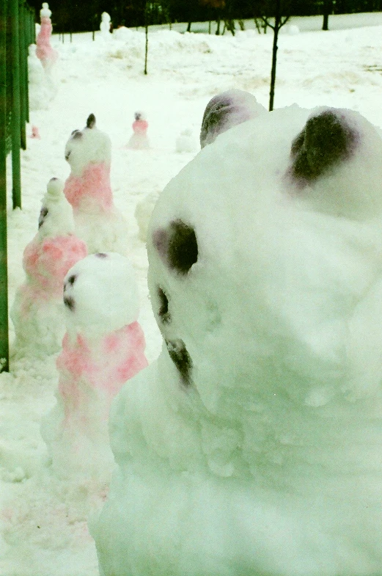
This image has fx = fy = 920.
**Question:** Estimate how far from the lens the distant snow figure located at <92, 362> is.
**Answer:** around 4.66 meters

**Question:** At what distance from the camera does the point at <330, 183> appear?
**Answer:** around 2.85 meters

**Question:** So how far away from us is the point at <323, 207> in this picture?
**Answer:** around 2.89 meters

